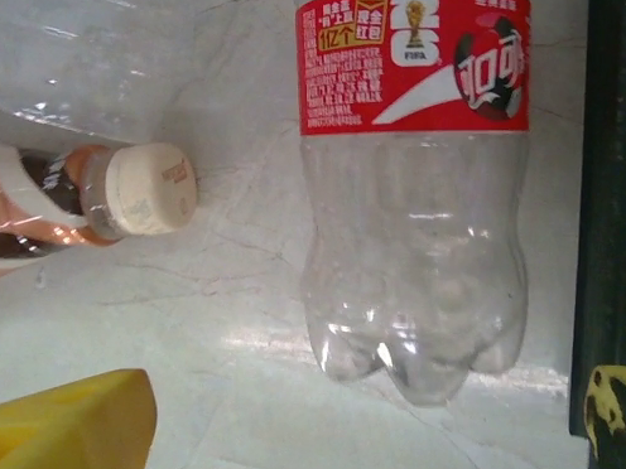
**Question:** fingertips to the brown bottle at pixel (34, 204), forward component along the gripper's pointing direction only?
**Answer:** About 81 millimetres.

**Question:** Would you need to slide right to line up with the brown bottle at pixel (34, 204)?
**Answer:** No.

